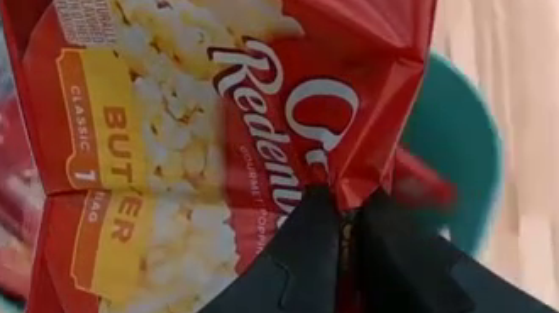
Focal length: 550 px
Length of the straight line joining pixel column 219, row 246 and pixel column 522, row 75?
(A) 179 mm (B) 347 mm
(B) 347 mm
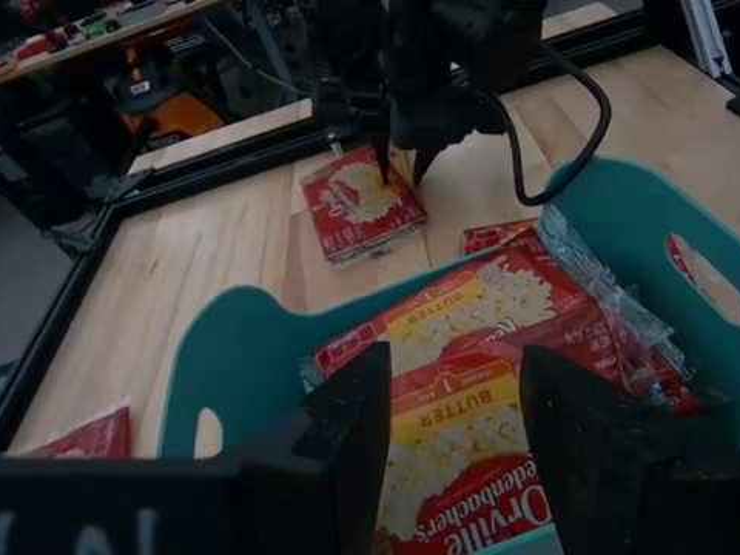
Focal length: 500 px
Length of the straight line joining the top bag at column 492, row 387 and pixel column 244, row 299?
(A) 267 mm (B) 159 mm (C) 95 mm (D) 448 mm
(B) 159 mm
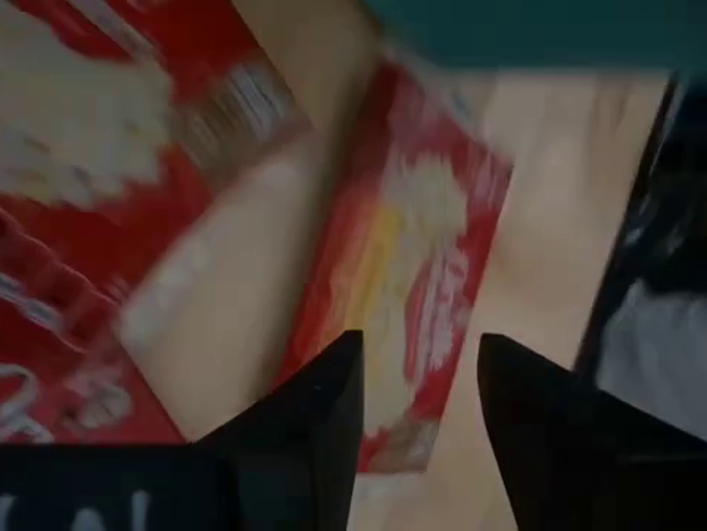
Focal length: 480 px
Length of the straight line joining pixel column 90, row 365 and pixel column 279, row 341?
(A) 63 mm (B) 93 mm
(A) 63 mm
